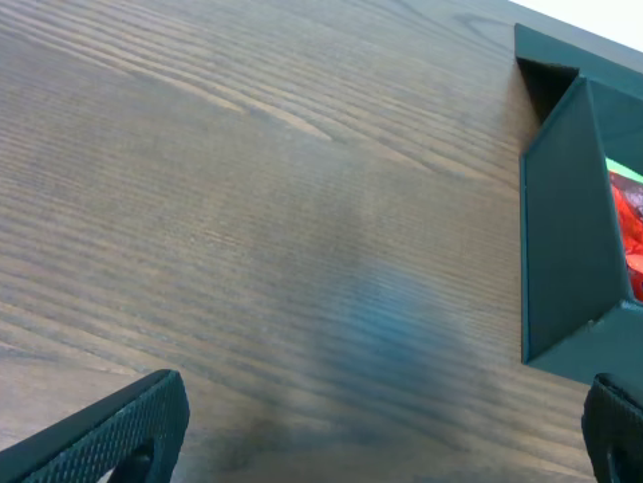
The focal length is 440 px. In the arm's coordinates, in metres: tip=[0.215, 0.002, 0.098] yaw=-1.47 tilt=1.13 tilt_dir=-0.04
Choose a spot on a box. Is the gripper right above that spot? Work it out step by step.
Box: pixel (595, 333)
Going straight down, the gripper lands at: (304, 478)
Gap right in the image: about 0.120 m
Gap up in the image: about 0.058 m
Image right, in the arm's axes = (cos(yaw), sin(yaw)) = (cos(-1.47), sin(-1.47)) = (0.101, -0.995)
Image up, in the arm's axes = (-sin(yaw), cos(yaw)) = (0.995, 0.101)
Move = gap right * image right + gap up * image up = 0.120 * (0.101, -0.995) + 0.058 * (0.995, 0.101) = (0.070, -0.114) m
Goal = tip + move = (0.215, 0.002) + (0.070, -0.114) = (0.285, -0.112) m
Distance to move = sqrt(0.070^2 + (-0.114)^2) = 0.134 m
Lined up (within 0.02 m)? 0.134 >= 0.02, so no
